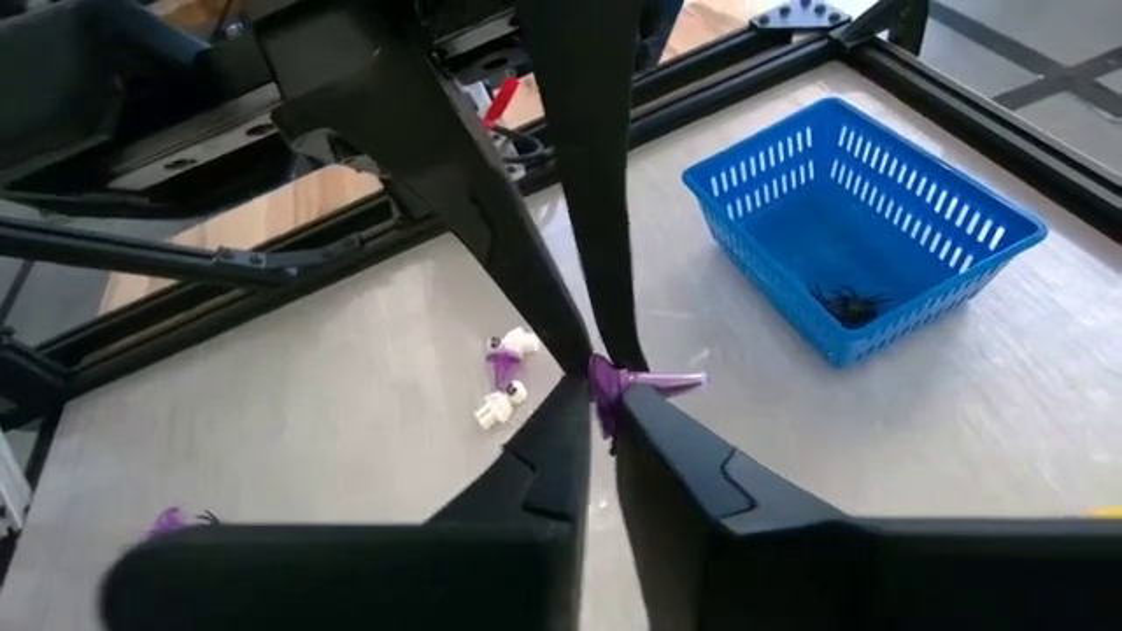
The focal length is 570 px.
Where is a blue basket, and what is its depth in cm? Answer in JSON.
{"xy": [847, 218], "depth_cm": 36.6}
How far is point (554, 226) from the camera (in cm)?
44.8
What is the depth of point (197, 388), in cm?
45.5
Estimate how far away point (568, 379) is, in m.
0.106
